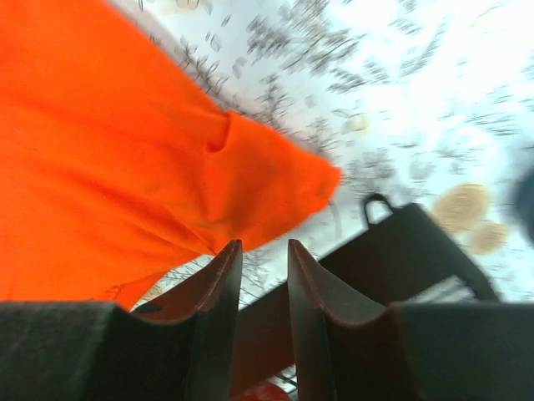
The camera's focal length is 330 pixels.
Could you estimate how far the orange fabric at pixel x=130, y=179 is from the fingertips of the gripper? Use millimetres.
Answer: It measures 71 millimeters.
